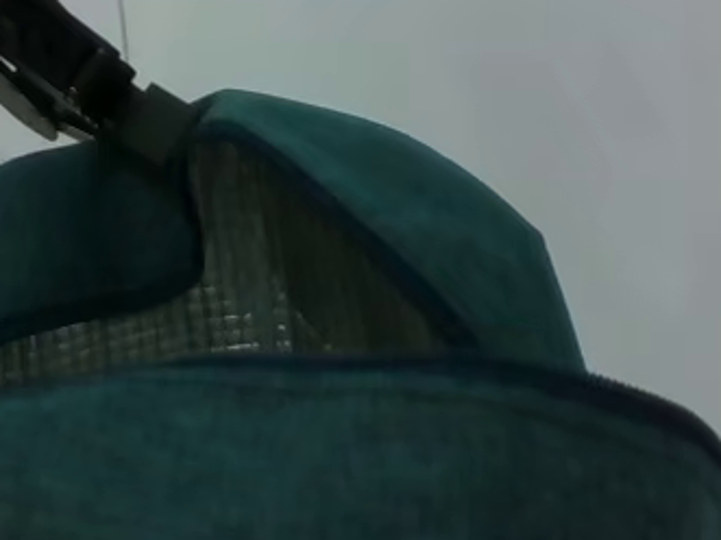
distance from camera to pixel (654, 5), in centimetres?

Depth: 45.6 centimetres.

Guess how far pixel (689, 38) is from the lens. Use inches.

It's roughly 17.7 inches from the lens.

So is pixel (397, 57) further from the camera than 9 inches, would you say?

Yes.

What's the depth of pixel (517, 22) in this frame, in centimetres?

I'd say 49.9 centimetres.

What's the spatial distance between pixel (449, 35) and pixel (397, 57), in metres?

Around 0.031 metres.

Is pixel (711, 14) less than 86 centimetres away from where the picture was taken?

Yes.

